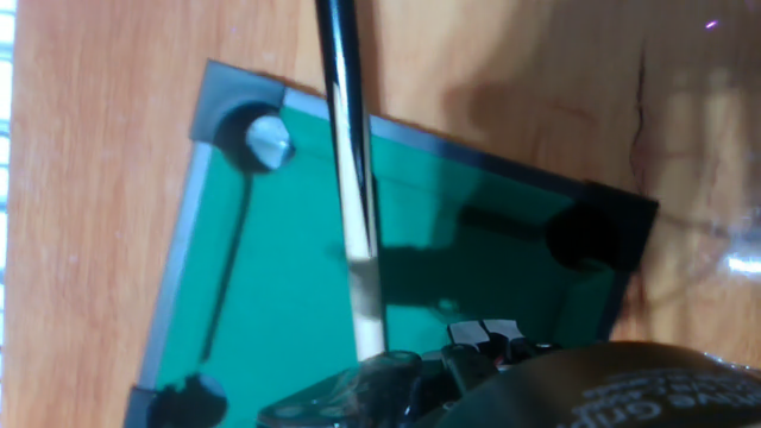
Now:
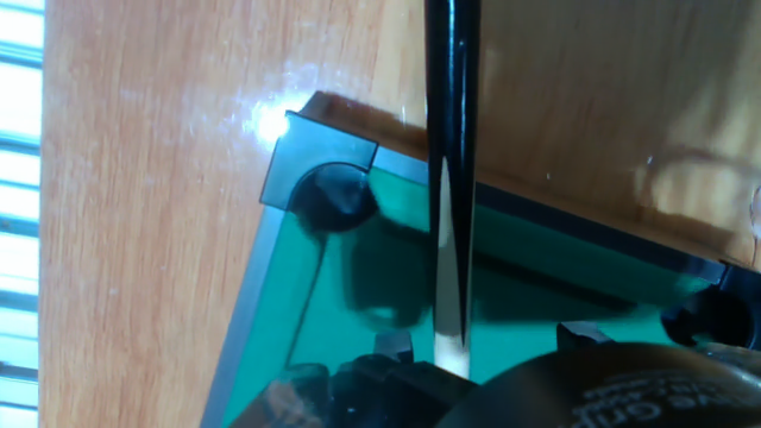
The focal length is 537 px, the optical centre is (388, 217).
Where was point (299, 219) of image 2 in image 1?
[225, 154]
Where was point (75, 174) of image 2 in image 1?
[39, 151]
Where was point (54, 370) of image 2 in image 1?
[16, 338]
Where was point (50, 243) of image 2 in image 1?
[16, 214]
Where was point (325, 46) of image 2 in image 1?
[254, 32]
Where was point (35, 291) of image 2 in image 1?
[4, 262]
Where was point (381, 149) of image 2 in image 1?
[289, 89]
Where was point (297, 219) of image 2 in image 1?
[224, 154]
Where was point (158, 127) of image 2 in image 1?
[112, 107]
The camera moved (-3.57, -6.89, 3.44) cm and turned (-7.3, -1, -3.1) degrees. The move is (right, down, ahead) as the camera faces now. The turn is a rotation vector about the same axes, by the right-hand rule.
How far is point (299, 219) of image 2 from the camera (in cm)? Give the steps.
Same point in image 1: (225, 154)
Lens distortion: small
Corrected for the turn = (225, 154) rotated by (7.3, 1, 3.1) degrees = (237, 75)
Disparity in y = 75 - 219 = -144 px
Pixels from centre = 75 - 217 = -142 px
Depth = (focal length · move down - pixels from centre · move ahead) / disparity = (537 · (-6.89) - (-142) · 3.44) / (-144) = (-3699.93 - (-488.48)) / (-144) = -3211.45 / (-144) = 22.3 cm
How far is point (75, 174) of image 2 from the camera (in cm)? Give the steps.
Same point in image 1: (39, 151)
Lens distortion: small
Corrected for the turn = (39, 151) rotated by (7.3, 1, 3.1) degrees = (49, 62)
Disparity in y = 62 - 174 = -112 px
Pixels from centre = 62 - 217 = -155 px
Depth = (focal length · move down - pixels from centre · move ahead) / disparity = (537 · (-6.89) - (-155) · 3.44) / (-112) = (-3699.93 - (-533.2)) / (-112) = -3166.73 / (-112) = 28.3 cm
